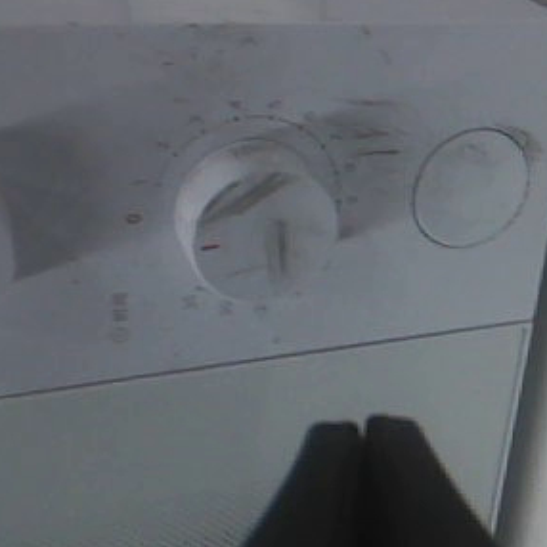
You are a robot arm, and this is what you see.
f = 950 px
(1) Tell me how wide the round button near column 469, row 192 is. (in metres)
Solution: 0.034
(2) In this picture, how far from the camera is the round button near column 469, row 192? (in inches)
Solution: 10.2
